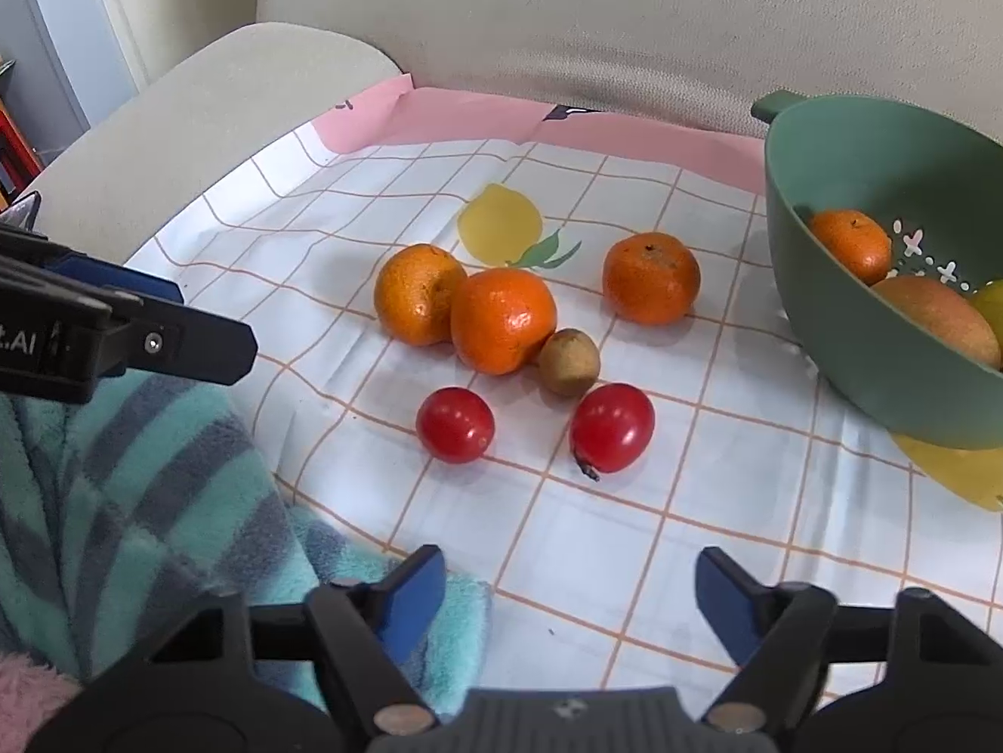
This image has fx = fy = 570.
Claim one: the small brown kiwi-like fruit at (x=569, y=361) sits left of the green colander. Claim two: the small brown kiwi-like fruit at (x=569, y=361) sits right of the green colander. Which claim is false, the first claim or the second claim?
The second claim
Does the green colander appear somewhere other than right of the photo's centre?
No
